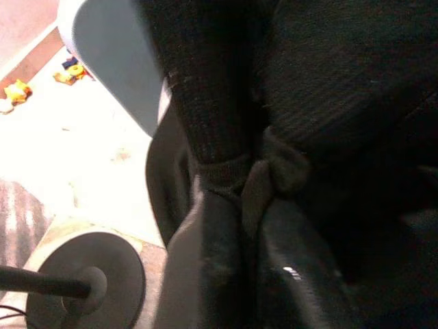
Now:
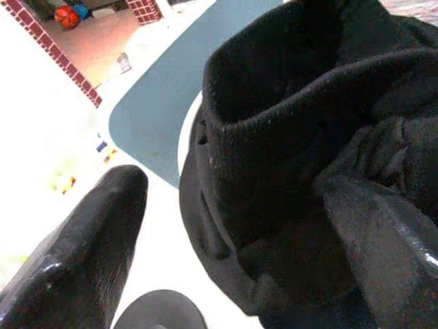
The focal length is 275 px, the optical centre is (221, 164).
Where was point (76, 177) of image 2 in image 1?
[33, 90]
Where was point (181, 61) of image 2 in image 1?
out of view
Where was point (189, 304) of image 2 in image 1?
[132, 255]
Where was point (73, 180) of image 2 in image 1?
[28, 93]
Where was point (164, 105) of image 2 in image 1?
hidden
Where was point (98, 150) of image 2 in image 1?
[65, 66]
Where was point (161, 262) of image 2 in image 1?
[112, 206]
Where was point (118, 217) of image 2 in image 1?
on the gripper
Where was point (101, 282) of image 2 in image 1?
on the gripper
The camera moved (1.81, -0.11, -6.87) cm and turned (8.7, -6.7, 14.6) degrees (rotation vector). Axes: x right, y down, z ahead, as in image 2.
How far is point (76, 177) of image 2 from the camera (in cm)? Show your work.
Match in image 1: (33, 90)
Lens distortion: small
With the camera's turn undone = (33, 90) rotated by (-8.7, 6.7, -14.6) degrees = (73, 178)
Disparity in x = 73 - 76 = -3 px, too small to triangulate
Depth by eye ≈ 120.8 cm
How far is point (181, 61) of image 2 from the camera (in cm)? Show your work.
Match in image 1: out of view, so can't triangulate
Depth by eye ≈ 38.4 cm
